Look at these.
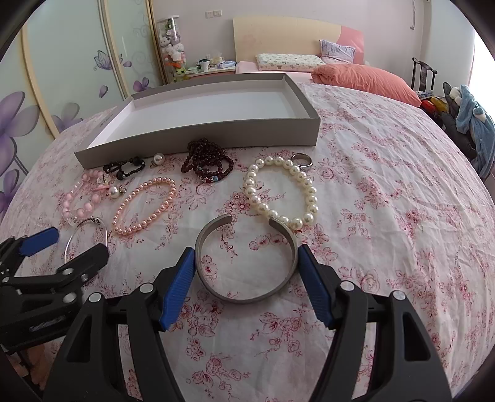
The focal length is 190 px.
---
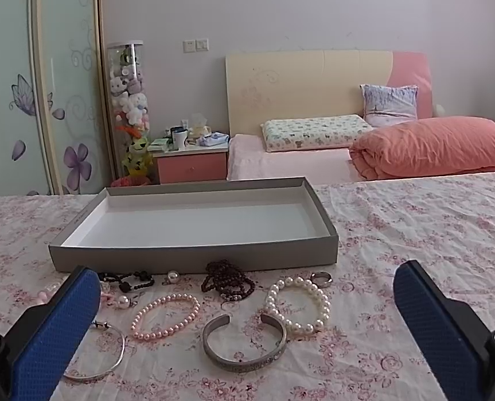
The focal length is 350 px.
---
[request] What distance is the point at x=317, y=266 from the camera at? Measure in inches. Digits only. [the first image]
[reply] 3.5
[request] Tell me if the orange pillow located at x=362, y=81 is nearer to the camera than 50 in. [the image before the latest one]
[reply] yes
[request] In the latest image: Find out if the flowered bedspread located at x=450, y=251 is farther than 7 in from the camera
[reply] yes
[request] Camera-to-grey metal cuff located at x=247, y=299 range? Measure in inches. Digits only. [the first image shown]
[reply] 4.1
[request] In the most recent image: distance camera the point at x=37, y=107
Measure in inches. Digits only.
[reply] 58.6
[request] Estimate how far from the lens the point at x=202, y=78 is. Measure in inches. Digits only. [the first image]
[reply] 12.1
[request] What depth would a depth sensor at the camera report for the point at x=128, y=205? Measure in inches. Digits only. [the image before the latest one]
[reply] 6.3
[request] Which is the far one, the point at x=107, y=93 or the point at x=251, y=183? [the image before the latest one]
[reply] point at x=107, y=93
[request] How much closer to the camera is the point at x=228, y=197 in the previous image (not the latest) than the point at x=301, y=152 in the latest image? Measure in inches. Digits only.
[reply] 68.4
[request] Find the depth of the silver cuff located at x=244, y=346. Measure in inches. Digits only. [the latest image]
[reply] 10.6
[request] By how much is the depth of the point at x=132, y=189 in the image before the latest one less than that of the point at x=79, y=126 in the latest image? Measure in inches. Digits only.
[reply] 69.6
